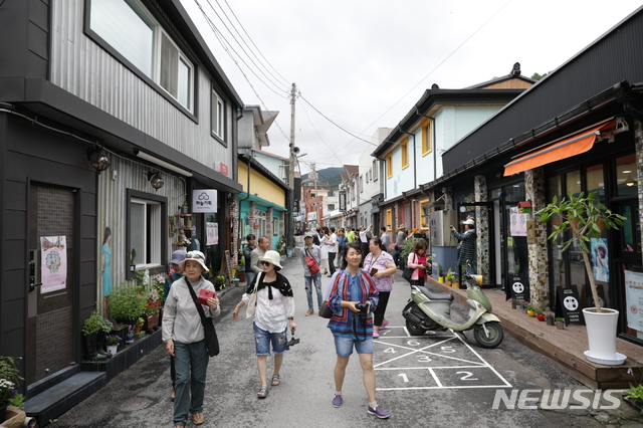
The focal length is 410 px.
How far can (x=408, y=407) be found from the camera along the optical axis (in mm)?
4414

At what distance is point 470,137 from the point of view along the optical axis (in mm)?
11633

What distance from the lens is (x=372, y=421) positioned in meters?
4.07

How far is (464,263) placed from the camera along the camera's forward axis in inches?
412

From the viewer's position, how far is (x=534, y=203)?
7.85 metres

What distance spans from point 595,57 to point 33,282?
805cm

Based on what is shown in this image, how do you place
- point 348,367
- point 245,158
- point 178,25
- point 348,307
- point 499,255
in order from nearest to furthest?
1. point 348,307
2. point 348,367
3. point 178,25
4. point 499,255
5. point 245,158

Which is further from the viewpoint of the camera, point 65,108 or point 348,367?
point 348,367

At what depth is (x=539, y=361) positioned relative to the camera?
5797 millimetres

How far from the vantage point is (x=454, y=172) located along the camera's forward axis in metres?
11.8

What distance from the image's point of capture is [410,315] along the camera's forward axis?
24.0ft

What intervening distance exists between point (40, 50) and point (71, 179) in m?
1.52

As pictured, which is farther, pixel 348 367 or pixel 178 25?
pixel 178 25

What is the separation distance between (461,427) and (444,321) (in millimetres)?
3121

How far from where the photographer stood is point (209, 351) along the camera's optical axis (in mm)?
4129

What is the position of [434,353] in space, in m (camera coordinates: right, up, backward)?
(1.73, -2.13, -6.30)

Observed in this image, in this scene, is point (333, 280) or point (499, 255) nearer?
point (333, 280)

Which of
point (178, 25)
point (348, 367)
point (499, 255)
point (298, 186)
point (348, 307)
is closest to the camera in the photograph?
point (348, 307)

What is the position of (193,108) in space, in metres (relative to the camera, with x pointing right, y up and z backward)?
(-3.12, 2.58, -10.05)

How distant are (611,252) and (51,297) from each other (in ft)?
25.0

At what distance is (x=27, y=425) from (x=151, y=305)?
3.07 metres

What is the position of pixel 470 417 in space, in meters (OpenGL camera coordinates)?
(1.50, -2.04, -4.14)

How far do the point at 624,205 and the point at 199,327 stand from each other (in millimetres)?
5971
